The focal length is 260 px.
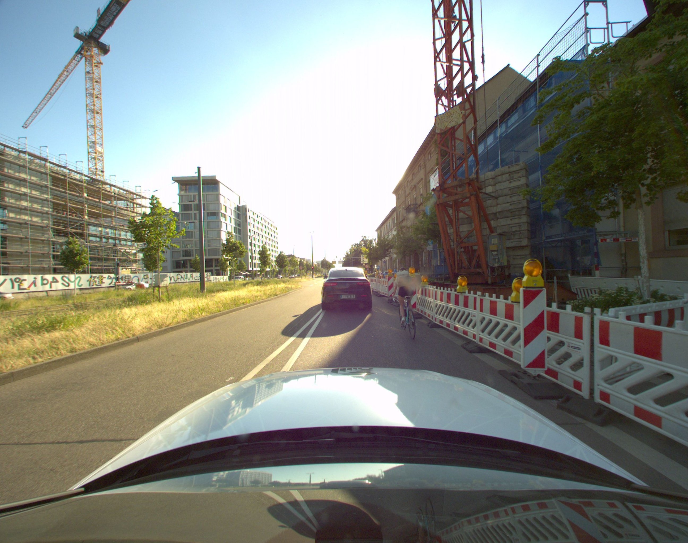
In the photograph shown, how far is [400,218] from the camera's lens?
140ft

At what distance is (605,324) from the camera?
2.63m

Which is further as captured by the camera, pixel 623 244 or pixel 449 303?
pixel 623 244

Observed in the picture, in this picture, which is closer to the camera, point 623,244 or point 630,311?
point 630,311

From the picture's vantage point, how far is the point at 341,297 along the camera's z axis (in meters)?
9.44

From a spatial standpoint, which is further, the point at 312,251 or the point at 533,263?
the point at 312,251

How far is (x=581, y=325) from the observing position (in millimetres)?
2896

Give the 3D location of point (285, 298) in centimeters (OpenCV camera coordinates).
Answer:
(-383, 170, 1564)

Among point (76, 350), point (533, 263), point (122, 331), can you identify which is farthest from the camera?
point (533, 263)

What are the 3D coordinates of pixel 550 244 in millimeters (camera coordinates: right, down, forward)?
(9548, -1214, 12176)

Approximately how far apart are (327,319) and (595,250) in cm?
892

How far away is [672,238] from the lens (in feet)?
26.9

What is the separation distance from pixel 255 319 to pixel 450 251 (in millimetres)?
7089

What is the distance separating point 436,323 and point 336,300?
387cm

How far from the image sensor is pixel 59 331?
599 centimetres

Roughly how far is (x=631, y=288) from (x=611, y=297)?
0.37 metres

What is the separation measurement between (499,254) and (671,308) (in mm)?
5008

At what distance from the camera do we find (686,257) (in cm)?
739

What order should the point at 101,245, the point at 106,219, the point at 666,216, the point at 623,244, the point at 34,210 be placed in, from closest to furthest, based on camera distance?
the point at 666,216
the point at 623,244
the point at 34,210
the point at 101,245
the point at 106,219

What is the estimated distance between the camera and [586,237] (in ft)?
32.3

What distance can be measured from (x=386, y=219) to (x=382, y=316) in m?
45.7

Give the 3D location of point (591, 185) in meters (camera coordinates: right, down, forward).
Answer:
(5.32, -1.83, 5.65)

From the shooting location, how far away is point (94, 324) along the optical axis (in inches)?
262
